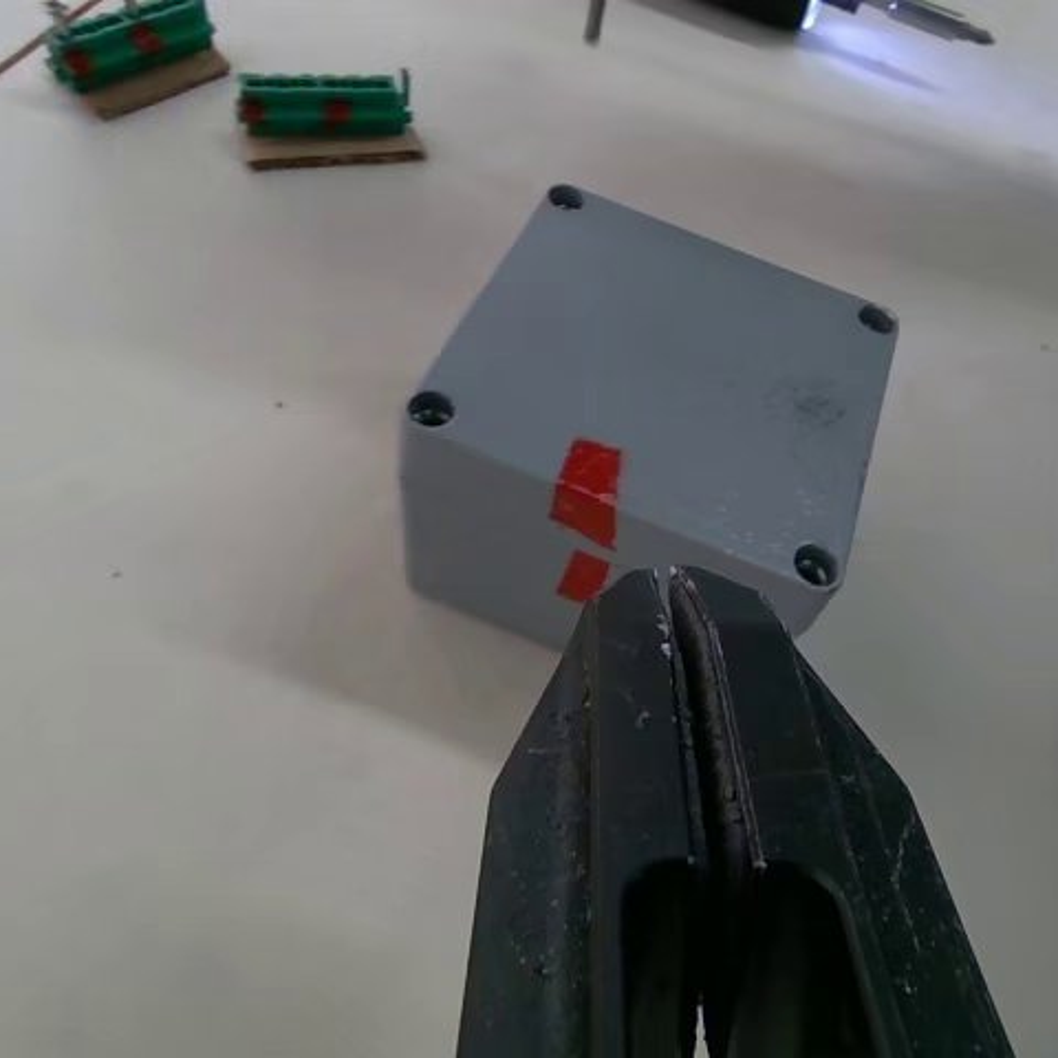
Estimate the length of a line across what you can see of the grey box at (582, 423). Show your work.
True size ≈ 7.4 cm
Edges: (434, 366), (851, 528)
Size in pixels = √((851 − 434)² + (528 − 366)²) = 447 px
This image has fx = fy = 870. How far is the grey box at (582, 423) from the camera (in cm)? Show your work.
Depth = focal length × true size ÷ size in pixels = 870 × 7.4 ÷ 447 = 14.4 cm
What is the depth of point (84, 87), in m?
0.240
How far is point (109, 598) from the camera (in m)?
0.174
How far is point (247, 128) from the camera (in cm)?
24.1
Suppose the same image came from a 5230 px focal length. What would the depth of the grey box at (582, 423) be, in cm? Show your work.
Depth = focal length × true size ÷ size in pixels = 5230 × 7.4 ÷ 447 = 86.6 cm
